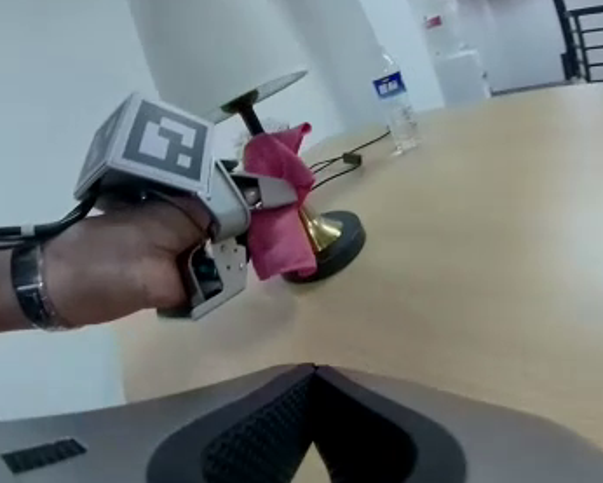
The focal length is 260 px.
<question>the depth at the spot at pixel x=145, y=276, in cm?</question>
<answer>16.2 cm</answer>
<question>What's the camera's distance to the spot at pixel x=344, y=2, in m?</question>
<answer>0.940 m</answer>
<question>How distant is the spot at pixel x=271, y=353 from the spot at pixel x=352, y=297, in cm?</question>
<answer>10.0 cm</answer>
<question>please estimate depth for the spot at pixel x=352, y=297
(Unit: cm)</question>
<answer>26.1 cm</answer>
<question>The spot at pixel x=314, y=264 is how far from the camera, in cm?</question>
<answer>28.3 cm</answer>
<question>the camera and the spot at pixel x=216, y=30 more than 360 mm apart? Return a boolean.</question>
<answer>False</answer>
